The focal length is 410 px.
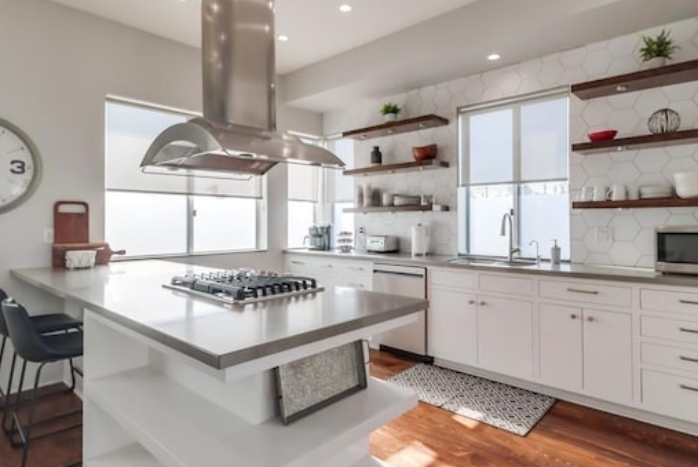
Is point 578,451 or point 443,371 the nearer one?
point 578,451

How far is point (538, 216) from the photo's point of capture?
11.8 feet

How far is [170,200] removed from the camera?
4171 mm

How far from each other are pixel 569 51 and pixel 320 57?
94.6 inches

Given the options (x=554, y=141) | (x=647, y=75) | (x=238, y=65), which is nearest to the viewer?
(x=238, y=65)

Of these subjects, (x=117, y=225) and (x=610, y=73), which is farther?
(x=117, y=225)

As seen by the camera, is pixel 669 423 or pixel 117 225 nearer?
pixel 669 423

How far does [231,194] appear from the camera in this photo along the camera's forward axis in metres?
4.58

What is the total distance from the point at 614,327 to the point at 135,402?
2722 mm

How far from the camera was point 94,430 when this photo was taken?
2.13 m

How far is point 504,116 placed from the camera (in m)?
3.80

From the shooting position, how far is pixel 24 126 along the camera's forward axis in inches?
128

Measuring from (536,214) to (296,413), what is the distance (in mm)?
2873

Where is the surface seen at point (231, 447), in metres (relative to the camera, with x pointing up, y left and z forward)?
(-0.72, 0.39, 1.44)

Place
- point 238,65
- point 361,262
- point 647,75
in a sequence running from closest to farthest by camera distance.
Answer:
point 238,65 < point 647,75 < point 361,262

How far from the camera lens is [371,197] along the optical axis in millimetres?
4751

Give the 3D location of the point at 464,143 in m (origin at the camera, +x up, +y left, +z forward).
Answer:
(0.90, -1.17, 4.09)

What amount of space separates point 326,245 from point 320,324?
3.51m

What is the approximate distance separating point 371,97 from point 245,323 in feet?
12.1

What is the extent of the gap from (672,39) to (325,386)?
3.27 metres

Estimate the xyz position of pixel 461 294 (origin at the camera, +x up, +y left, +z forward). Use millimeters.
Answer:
(-494, -932, 3384)

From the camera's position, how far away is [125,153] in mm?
3845

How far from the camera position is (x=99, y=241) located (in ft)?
12.0
